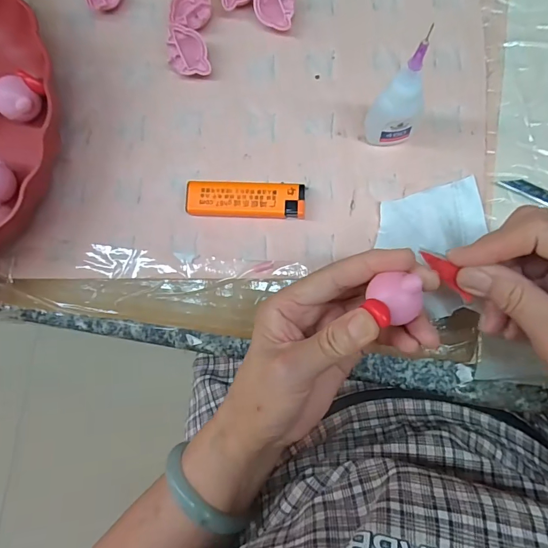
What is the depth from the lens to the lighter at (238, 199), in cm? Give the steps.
Edges: (185, 198), (304, 201)
True size across the line of sight ≈ 8.1 cm
Apparent size = √((304 − 185)² + (201 − 198)²) = 119 px
Focal length ≈ 410 px
Distance from the camera = focal length × true size ÷ apparent size = 410 × 8.1 ÷ 119 = 27.9 cm
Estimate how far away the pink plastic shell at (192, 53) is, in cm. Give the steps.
Edges: (185, 26), (185, 76)
True size across the line of sight ≈ 3.5 cm
Apparent size = 76 − 26 = 50 px
Distance from the camera = focal length × true size ÷ apparent size = 410 × 3.5 ÷ 50 = 28.7 cm
